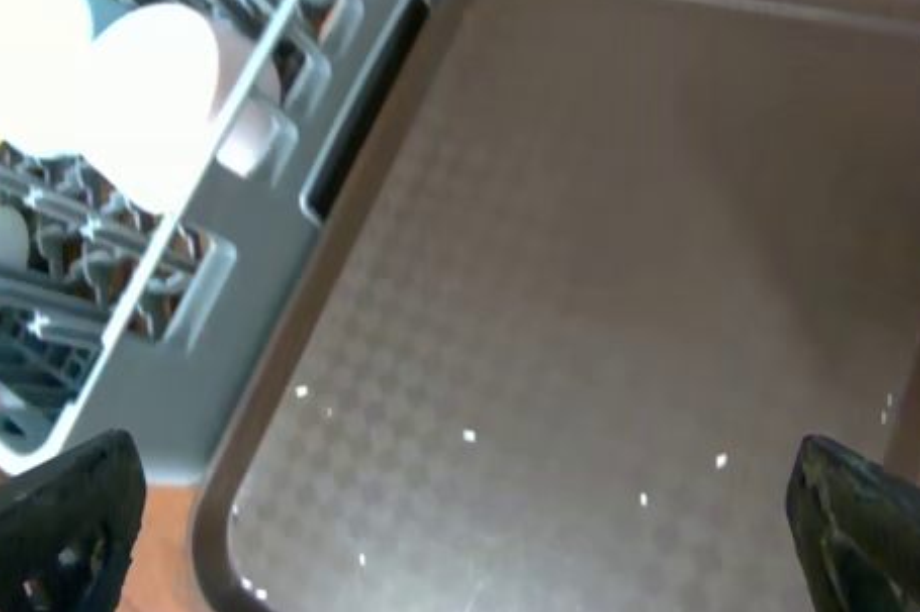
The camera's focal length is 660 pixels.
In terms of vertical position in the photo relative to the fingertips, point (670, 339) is further up.
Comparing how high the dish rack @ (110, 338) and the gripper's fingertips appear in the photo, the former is higher.
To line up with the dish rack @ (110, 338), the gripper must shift left.
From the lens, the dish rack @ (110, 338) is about 29.1 centimeters away.
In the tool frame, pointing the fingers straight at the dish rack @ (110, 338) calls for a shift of 15.6 centimeters left and 8.5 centimeters down.
